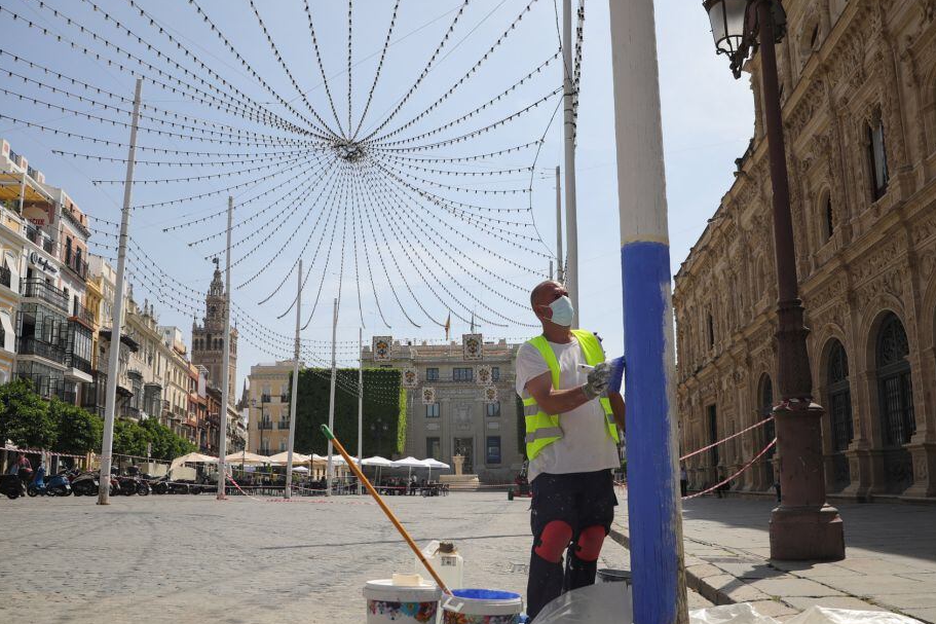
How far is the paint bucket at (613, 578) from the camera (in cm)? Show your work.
Edge pixels: (596, 574), (631, 578)
Actual size ≈ 16.0 cm
Size in the image = sqrt((631 - 596)^2 + (578 - 574)^2) = 35 px
Focal length ≈ 820 px
Distance from the camera = focal length * actual size / size in the image = 820 * 16.0 / 35 = 374.9 cm
